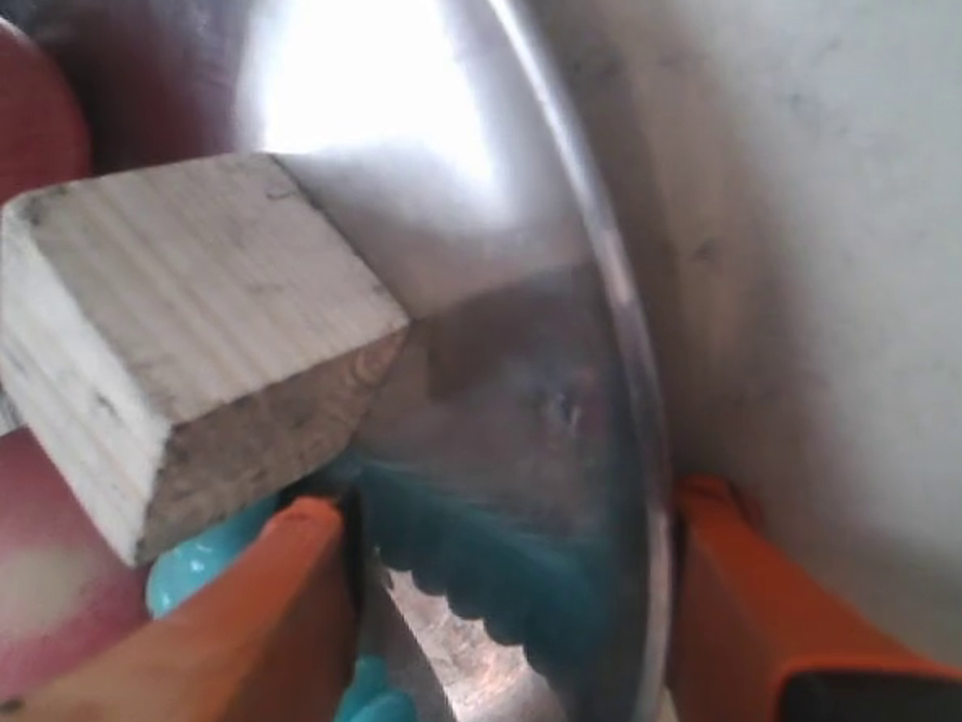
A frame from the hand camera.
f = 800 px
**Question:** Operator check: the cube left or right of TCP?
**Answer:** left

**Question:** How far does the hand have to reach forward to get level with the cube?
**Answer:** 21 millimetres

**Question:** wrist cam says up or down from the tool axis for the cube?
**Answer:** up

